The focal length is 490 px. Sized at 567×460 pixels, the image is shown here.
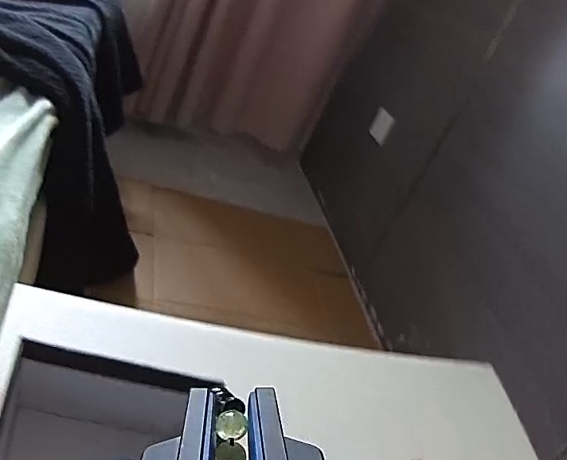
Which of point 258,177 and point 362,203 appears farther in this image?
point 258,177

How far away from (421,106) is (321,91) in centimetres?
51.8

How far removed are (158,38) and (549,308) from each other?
1.287 metres

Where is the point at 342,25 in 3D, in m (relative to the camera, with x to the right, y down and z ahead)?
(0.202, -0.665, 1.495)

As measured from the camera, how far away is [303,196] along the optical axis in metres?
1.633

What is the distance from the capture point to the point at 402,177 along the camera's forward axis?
4.126 feet

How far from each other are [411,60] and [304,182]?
1.984 feet

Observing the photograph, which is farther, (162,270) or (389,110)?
(389,110)

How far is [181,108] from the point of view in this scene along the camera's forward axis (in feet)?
5.134

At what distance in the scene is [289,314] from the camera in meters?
1.115

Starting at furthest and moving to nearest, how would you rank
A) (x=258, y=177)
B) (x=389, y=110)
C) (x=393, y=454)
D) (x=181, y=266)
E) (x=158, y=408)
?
(x=258, y=177), (x=389, y=110), (x=181, y=266), (x=393, y=454), (x=158, y=408)

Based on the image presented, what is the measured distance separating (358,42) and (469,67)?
0.577 metres

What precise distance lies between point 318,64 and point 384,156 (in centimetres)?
43.5

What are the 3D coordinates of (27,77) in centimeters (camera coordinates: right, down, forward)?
(-31.2, -19.8, 53.0)

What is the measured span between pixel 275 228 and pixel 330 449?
1.117m

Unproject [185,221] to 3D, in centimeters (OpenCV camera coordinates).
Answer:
(-25.3, -2.3, 124.9)

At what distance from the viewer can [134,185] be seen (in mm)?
1296

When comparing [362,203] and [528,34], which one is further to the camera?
[362,203]

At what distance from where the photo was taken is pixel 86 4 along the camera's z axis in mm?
925

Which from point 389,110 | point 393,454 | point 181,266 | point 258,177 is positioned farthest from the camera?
point 258,177

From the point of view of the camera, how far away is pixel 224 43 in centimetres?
148.5

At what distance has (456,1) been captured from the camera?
116.8cm

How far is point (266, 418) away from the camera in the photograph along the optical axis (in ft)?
0.362
